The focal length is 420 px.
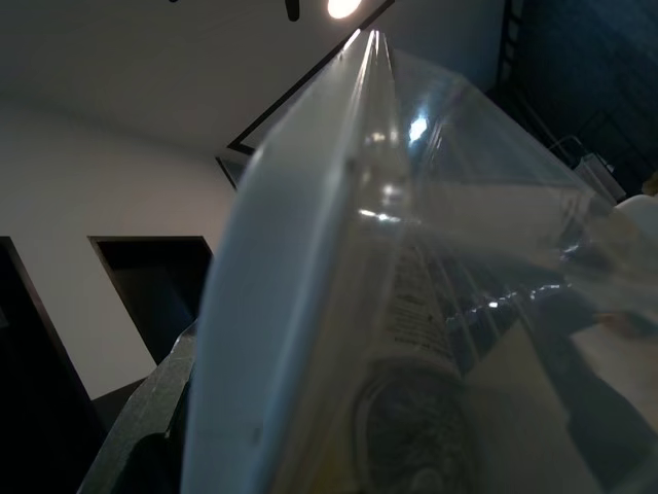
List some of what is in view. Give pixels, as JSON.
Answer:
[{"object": "printed packet", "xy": [411, 351]}]

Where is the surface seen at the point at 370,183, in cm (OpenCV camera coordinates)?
(1.0, -1.5, 10.3)

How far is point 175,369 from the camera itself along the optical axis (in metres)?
0.077

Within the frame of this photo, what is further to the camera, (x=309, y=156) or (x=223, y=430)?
(x=309, y=156)

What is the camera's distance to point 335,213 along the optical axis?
0.255 feet

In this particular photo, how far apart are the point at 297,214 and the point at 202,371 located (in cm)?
3.1

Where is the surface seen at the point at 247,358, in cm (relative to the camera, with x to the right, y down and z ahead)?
(-1.3, 1.8, 6.5)

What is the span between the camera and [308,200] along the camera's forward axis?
0.079m

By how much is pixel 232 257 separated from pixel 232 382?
2.1 cm

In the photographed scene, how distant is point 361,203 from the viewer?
93 millimetres

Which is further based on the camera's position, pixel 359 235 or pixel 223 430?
pixel 359 235

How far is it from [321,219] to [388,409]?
0.035 m

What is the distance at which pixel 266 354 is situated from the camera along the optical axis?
0.213ft

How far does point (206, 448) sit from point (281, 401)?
0.013 metres

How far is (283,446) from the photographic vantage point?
6.1cm

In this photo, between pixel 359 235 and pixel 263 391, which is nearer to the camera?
pixel 263 391

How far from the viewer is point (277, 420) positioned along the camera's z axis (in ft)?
0.199

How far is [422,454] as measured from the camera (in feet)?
0.252
